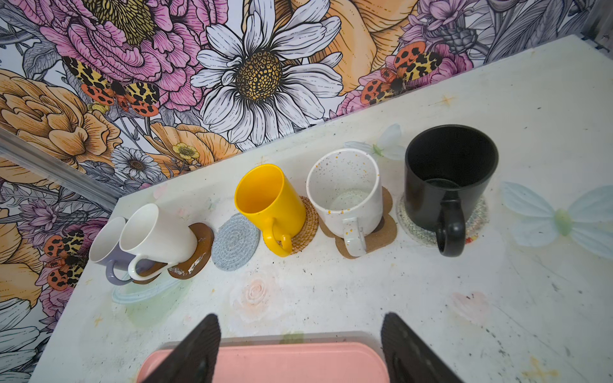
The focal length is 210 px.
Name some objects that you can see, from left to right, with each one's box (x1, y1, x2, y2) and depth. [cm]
purple mug: [89, 217, 155, 286], 42.8 cm
white mug: [119, 204, 198, 281], 33.8 cm
pink tray: [137, 342, 389, 383], 25.2 cm
brown wooden coaster: [168, 223, 214, 280], 41.0 cm
gray woven coaster: [211, 213, 261, 271], 40.4 cm
yellow mug: [234, 164, 306, 257], 35.7 cm
brown flower-shaped coaster: [291, 196, 320, 254], 35.8 cm
white mug: [306, 148, 383, 257], 34.0 cm
brown flower-shaped coaster: [319, 187, 397, 259], 30.5 cm
gray woven coaster: [396, 194, 489, 246], 27.0 cm
black mug: [404, 125, 498, 257], 27.3 cm

